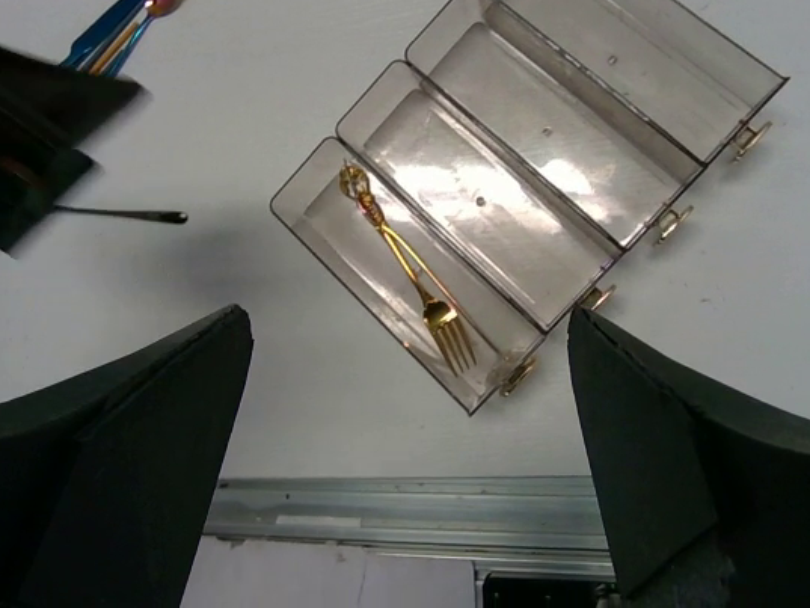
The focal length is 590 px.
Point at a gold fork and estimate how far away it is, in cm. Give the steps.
Position in the image: (441, 317)
Edges: (348, 164), (470, 365)
Apparent span = sqrt((470 - 348)**2 + (365 - 164)**2) = 235 px
Actual span ~ 20.1 cm
Depth = focal length * actual span / apparent span = 590 * 20.1 / 235 = 50.5 cm
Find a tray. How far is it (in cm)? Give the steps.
Position in the image: (542, 128)
Edges: (407, 47), (631, 249)
Apparent span = sqrt((631 - 407)**2 + (249 - 47)**2) = 302 px
Actual span ~ 23.6 cm
Depth = focal length * actual span / apparent span = 590 * 23.6 / 302 = 46.1 cm
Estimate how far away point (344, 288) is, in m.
0.511
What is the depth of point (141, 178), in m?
0.561
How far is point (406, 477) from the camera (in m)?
0.488
